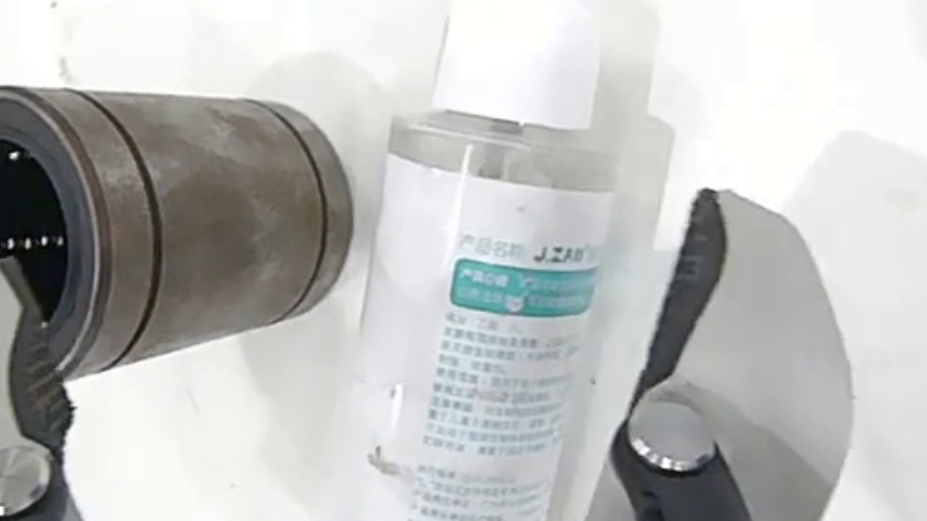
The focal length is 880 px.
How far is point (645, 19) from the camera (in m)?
0.154
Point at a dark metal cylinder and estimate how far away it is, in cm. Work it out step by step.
Location: (183, 223)
Opposite edges: (126, 365), (143, 92)
Size in pixels = √((143 - 126)² + (365 - 92)²) = 274 px
Real size ≈ 4.7 cm
Depth = focal length × real size / size in pixels = 880 × 4.7 / 274 = 15.1 cm
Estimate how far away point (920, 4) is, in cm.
13.1
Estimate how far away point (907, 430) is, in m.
0.138
